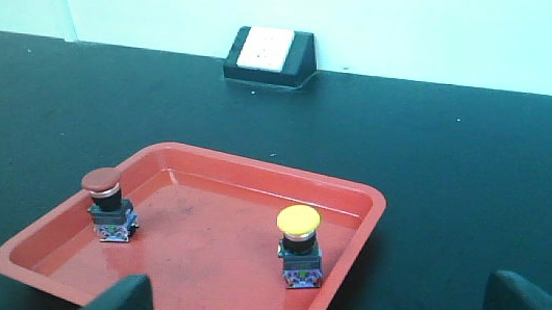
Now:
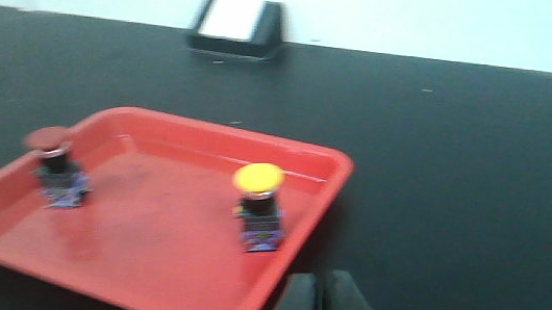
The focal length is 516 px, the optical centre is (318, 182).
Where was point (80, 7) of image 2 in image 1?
[120, 38]
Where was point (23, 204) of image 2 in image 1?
[77, 239]
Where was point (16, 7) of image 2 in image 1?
[59, 38]
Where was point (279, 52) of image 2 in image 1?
[312, 81]
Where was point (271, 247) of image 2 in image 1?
[312, 284]
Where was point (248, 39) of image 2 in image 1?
[281, 69]
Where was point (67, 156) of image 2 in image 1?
[117, 195]
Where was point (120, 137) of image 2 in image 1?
[163, 171]
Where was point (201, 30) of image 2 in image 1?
[236, 61]
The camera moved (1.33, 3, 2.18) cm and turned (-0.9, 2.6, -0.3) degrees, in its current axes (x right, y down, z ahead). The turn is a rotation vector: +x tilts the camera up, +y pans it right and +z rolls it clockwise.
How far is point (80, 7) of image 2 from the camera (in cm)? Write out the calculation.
Same point in image 1: (120, 38)
Lens distortion: small
Without the rotation = (120, 38) rotated by (0.9, -2.6, 0.3) degrees = (92, 25)
Shift in y = 25 - 7 = 18 px
Pixels from centre = 25 - 182 = -157 px
Depth = (focal length × move down - pixels from centre × move ahead) / shift = (516 × 3 - (-157) × 2.18) / 18 = (1548 - (-342.26)) / 18 = 1890.26 / 18 = 105.0 cm
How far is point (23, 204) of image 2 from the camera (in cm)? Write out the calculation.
Same point in image 1: (77, 239)
Lens distortion: small
Without the rotation = (77, 239) rotated by (0.9, -2.6, 0.3) degrees = (48, 231)
Shift in y = 231 - 204 = 27 px
Pixels from centre = 231 - 182 = 49 px
Depth = (focal length × move down - pixels from centre × move ahead) / shift = (516 × 3 - 49 × 2.18) / 27 = (1548 - 106.82) / 27 = 1441.18 / 27 = 53.4 cm
